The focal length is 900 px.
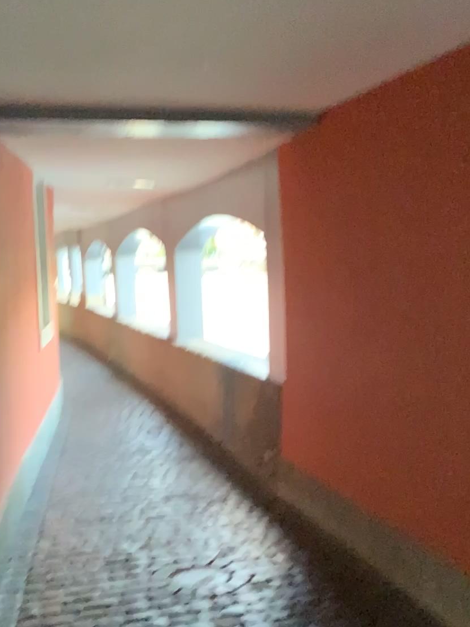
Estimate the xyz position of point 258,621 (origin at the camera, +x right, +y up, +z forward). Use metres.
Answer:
(0.09, -1.16, 3.39)

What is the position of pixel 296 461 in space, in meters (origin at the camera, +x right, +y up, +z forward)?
(0.34, -0.81, 4.96)

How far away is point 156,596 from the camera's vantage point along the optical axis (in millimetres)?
3660

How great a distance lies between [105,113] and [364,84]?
113 centimetres

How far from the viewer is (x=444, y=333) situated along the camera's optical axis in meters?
3.31

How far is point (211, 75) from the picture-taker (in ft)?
11.0

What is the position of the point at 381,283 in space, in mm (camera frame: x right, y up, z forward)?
(620, 128, 3814)

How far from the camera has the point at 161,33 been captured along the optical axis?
2.72m

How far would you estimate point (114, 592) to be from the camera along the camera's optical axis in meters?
3.72

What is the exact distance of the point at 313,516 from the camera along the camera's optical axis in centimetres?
463

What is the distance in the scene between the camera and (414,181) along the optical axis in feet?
11.4

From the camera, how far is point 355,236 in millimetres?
4050

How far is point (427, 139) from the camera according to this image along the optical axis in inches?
133
